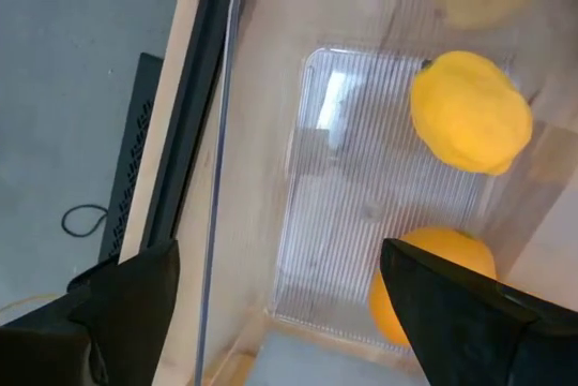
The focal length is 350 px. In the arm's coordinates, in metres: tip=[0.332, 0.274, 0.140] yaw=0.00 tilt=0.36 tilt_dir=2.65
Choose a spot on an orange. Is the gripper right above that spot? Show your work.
Orange: pixel (459, 249)
Where the gripper would land: (328, 190)
Offset right in the picture: about 0.073 m
Offset up in the picture: about -0.021 m
Picture right, in the arm's axes = (cos(yaw), sin(yaw)) = (cos(0.00), sin(0.00)) = (1.000, 0.000)
Picture up, in the arm's axes = (-sin(yaw), cos(yaw)) = (0.000, 1.000)
Move = offset right * picture right + offset up * picture up = 0.073 * (1.000, 0.000) + (-0.021) * (0.000, 1.000) = (0.073, -0.021) m
Goal = tip + move = (0.332, 0.274) + (0.073, -0.021) = (0.405, 0.253) m
Length of the move = sqrt(0.073^2 + (-0.021)^2) = 0.076 m
Lined up (within 0.02 m)? 0.076 >= 0.02, so no
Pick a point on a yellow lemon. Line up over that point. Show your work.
Yellow lemon: pixel (469, 113)
Where the gripper would land: (328, 190)
Offset right in the picture: about 0.071 m
Offset up in the picture: about 0.048 m
Picture right, in the arm's axes = (cos(yaw), sin(yaw)) = (cos(0.00), sin(0.00)) = (1.000, 0.000)
Picture up, in the arm's axes = (-sin(yaw), cos(yaw)) = (0.000, 1.000)
Move = offset right * picture right + offset up * picture up = 0.071 * (1.000, 0.000) + 0.048 * (0.000, 1.000) = (0.071, 0.048) m
Goal = tip + move = (0.332, 0.274) + (0.071, 0.048) = (0.403, 0.322) m
Length of the move = sqrt(0.071^2 + 0.048^2) = 0.086 m
Lined up already (within 0.02 m)? 0.086 >= 0.02, so no
